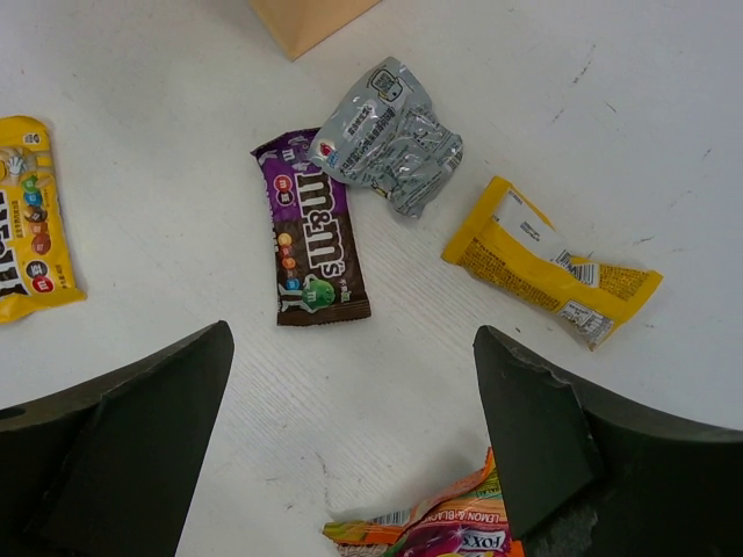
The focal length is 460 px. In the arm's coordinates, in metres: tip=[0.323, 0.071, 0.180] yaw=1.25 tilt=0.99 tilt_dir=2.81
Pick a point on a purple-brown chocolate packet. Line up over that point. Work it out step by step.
Purple-brown chocolate packet: at (318, 267)
Where the gripper would land: (359, 333)
Offset right in the picture ≈ -0.027 m
Offset up in the picture ≈ 0.044 m
Picture right, in the arm's axes = (cos(yaw), sin(yaw)) = (cos(1.25), sin(1.25)) = (0.315, 0.949)
Picture up, in the arm's axes = (-sin(yaw), cos(yaw)) = (-0.949, 0.315)
Move = offset right × picture right + offset up × picture up = -0.027 × (0.315, 0.949) + 0.044 × (-0.949, 0.315) = (-0.050, -0.012) m
Target = tip + move = (0.323, 0.071) + (-0.050, -0.012) = (0.273, 0.059) m
Length of the move = √((-0.050)² + (-0.012)²) = 0.051 m
Already lined up (within 0.02 m)? 0.051 ≥ 0.02, so no
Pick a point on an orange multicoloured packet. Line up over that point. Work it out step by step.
Orange multicoloured packet: at (462, 521)
Where the gripper would land: (359, 333)
Offset right in the picture ≈ 0.060 m
Offset up in the picture ≈ -0.104 m
Picture right, in the arm's axes = (cos(yaw), sin(yaw)) = (cos(1.25), sin(1.25)) = (0.315, 0.949)
Picture up, in the arm's axes = (-sin(yaw), cos(yaw)) = (-0.949, 0.315)
Move = offset right × picture right + offset up × picture up = 0.060 × (0.315, 0.949) + (-0.104) × (-0.949, 0.315) = (0.118, 0.024) m
Target = tip + move = (0.323, 0.071) + (0.118, 0.024) = (0.441, 0.095) m
Length of the move = √(0.118² + 0.024²) = 0.120 m
Already lined up (within 0.02 m)? 0.120 ≥ 0.02, so no
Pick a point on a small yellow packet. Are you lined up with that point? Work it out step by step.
Small yellow packet: at (509, 246)
Where the gripper would land: (359, 333)
Offset right in the picture ≈ 0.095 m
Offset up in the picture ≈ 0.057 m
Picture right, in the arm's axes = (cos(yaw), sin(yaw)) = (cos(1.25), sin(1.25)) = (0.315, 0.949)
Picture up, in the arm's axes = (-sin(yaw), cos(yaw)) = (-0.949, 0.315)
Move = offset right × picture right + offset up × picture up = 0.095 × (0.315, 0.949) + 0.057 × (-0.949, 0.315) = (-0.024, 0.108) m
Target = tip + move = (0.323, 0.071) + (-0.024, 0.108) = (0.299, 0.179) m
Length of the move = √((-0.024)² + 0.108²) = 0.111 m
Lined up (within 0.02 m)? 0.111 ≥ 0.02, so no
